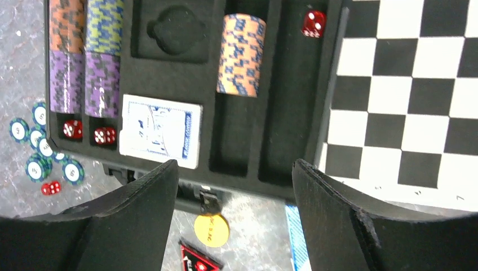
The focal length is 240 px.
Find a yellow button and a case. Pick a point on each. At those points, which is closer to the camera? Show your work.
Yellow button: pixel (211, 226), depth ≈ 32.1 cm
Case: pixel (261, 130), depth ≈ 23.4 cm
Comparison: 23.4 < 32.1
Answer: case
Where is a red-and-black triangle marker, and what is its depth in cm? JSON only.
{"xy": [199, 259], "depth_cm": 32.9}
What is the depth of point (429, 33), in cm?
23.4
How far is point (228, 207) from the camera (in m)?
0.315
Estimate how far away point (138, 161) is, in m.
0.274
